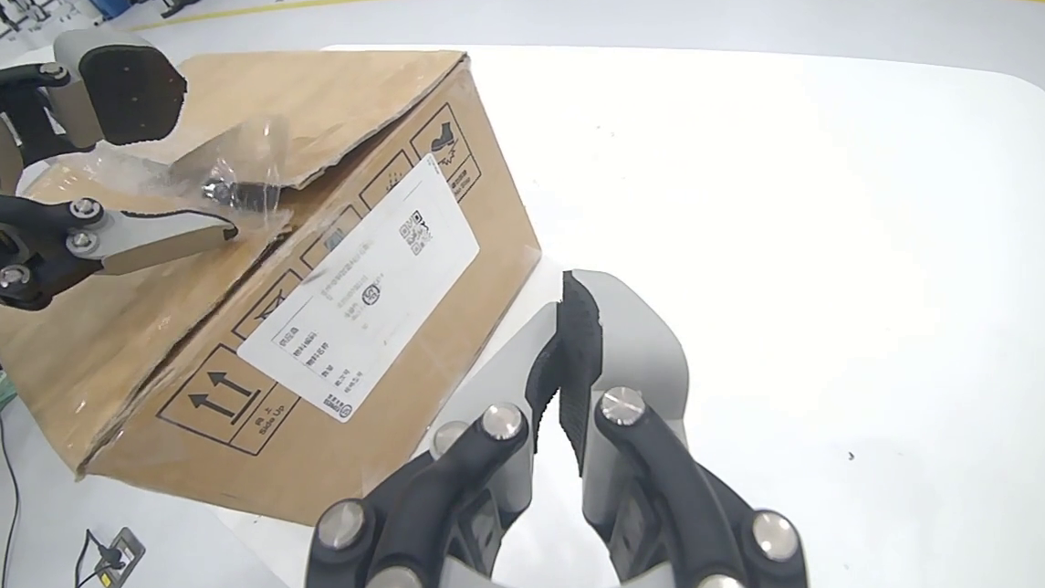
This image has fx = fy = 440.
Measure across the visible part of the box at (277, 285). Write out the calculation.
Actual span ≈ 24.1 cm
Edges: (132, 484), (448, 52)
Apparent span = √((448 - 132)² + (484 - 52)²) = 535 px
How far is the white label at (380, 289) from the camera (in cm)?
23.1
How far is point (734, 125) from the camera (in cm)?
39.8
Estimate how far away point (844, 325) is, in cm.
27.3
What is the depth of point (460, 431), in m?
0.086
